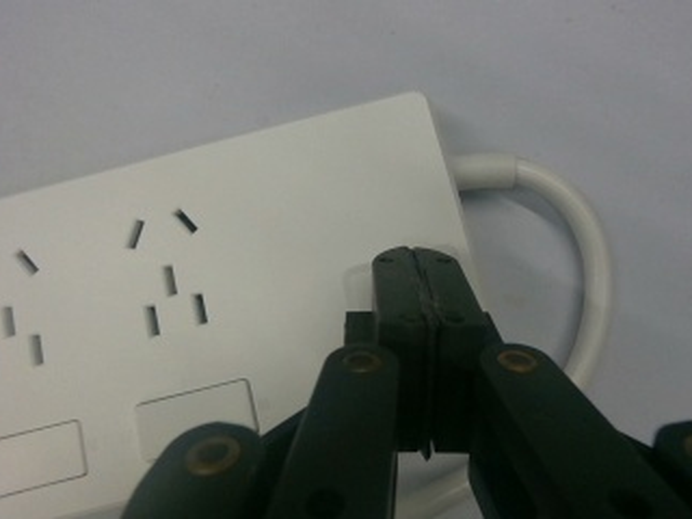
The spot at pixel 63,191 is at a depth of 13 cm.
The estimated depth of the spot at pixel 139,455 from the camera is 12 cm.
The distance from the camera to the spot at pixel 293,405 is 12 cm.
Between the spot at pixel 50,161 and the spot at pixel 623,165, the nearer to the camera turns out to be the spot at pixel 623,165.
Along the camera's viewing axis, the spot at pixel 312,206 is 12 cm out.
